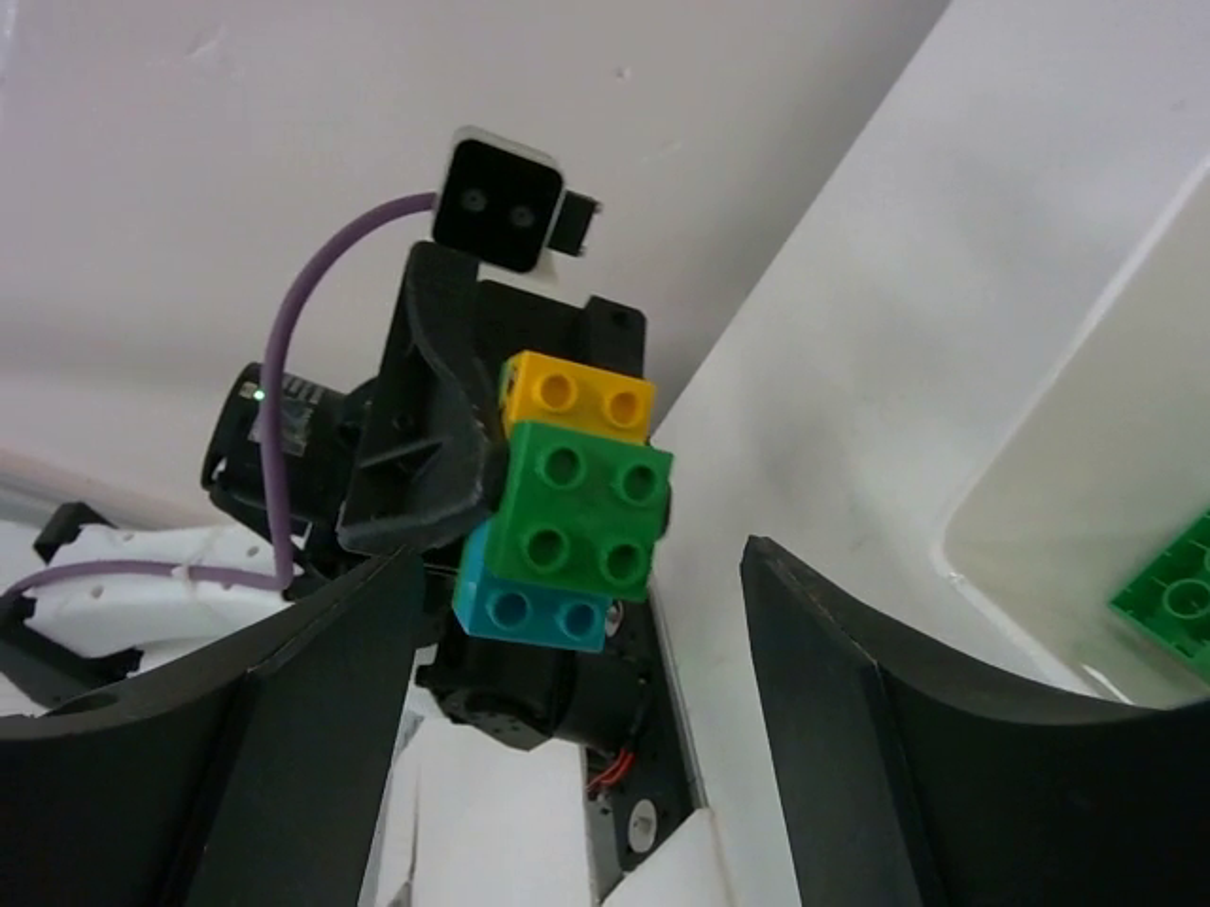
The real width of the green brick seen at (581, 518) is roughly 0.034m.
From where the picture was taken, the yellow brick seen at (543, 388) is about 0.165m away.
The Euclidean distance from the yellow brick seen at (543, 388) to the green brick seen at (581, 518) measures 0.031m.
